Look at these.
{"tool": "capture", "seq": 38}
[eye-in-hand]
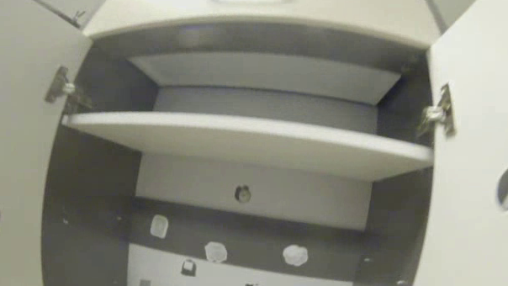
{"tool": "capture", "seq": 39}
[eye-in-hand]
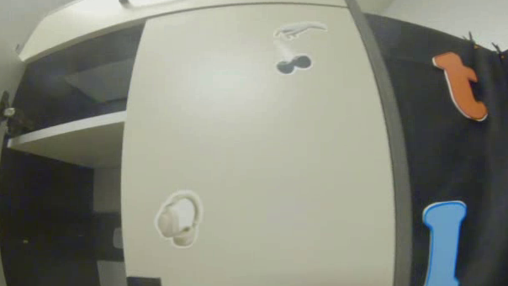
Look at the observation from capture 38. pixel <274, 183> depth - 518 mm
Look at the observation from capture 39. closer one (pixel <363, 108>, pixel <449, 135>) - Pixel <363, 108>
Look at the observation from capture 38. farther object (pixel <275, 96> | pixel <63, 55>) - Pixel <275, 96>
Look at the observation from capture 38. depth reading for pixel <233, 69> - 457 mm
